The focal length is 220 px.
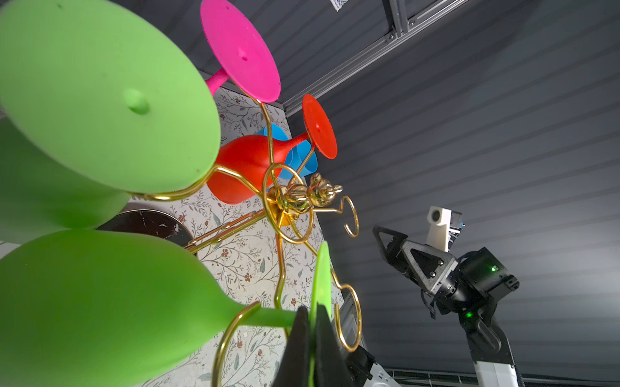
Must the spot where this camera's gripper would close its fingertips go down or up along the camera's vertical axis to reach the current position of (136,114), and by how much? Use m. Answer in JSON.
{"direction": "up", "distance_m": 0.082}

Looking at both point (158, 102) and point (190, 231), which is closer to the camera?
point (158, 102)

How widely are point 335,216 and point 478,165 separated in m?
0.47

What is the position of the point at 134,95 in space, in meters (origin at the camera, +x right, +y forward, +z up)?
(-0.074, 0.092, 0.039)

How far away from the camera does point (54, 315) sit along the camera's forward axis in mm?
87

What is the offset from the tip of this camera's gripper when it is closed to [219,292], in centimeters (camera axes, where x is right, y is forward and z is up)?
(-5.0, 2.7, -0.1)

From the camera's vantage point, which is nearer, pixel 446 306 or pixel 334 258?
pixel 446 306

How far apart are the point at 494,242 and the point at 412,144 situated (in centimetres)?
34.5

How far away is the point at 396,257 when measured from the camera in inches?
17.37

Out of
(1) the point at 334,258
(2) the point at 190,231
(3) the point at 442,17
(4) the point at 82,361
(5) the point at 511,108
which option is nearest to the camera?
(4) the point at 82,361

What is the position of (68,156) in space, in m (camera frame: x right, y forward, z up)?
(-0.079, 0.071, 0.011)

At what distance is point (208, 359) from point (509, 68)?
0.91 metres

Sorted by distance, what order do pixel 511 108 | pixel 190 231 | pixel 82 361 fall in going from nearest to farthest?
pixel 82 361
pixel 190 231
pixel 511 108

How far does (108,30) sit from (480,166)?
76.6 cm

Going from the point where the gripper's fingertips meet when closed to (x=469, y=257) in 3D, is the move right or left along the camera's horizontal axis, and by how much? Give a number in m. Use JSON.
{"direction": "right", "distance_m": 0.302}

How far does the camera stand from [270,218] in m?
0.17

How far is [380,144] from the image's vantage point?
735mm

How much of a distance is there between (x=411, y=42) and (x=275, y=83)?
2.212 feet

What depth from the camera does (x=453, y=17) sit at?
0.61 metres

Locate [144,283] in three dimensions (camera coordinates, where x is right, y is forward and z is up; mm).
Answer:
(-81, 107, -41)

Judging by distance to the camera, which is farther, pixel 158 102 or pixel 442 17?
pixel 442 17

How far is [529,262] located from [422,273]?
472 mm

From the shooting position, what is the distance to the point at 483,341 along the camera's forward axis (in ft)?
1.20

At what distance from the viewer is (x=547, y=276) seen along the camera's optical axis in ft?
1.86

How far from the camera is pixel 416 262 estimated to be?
0.35 metres

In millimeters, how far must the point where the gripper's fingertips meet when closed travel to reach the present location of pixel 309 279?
594

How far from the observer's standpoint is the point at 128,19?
9.7cm
